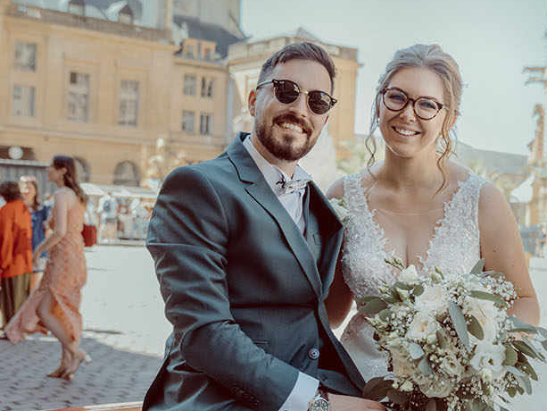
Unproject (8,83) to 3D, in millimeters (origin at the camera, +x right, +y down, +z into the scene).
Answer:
(-15676, -7207, 50847)

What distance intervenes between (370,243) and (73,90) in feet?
170

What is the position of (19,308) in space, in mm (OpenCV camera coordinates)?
(-3219, 1320, 10766)

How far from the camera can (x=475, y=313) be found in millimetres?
2251

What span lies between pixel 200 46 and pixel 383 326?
5876 centimetres

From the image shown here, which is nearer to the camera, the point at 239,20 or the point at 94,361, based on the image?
the point at 94,361

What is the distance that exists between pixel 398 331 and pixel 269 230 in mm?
496

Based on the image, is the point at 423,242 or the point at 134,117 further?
the point at 134,117

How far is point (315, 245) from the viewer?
2.66 metres

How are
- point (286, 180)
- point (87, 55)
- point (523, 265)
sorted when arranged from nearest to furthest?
point (286, 180) → point (523, 265) → point (87, 55)

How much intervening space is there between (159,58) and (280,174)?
53831 millimetres

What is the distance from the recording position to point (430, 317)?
2.25m

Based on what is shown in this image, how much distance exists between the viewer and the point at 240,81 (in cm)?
5732

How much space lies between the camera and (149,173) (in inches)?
1556

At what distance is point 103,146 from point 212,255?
170 ft

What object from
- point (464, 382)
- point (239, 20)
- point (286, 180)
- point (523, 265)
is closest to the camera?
point (464, 382)

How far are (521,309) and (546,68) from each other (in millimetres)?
43615

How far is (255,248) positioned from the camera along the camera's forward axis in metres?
2.46

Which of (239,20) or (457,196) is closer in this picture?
(457,196)

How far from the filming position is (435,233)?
3150 mm

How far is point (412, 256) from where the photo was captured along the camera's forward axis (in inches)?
123

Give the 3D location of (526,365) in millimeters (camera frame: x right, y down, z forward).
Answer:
(730, 463, 2326)

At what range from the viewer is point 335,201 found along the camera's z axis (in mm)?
3222
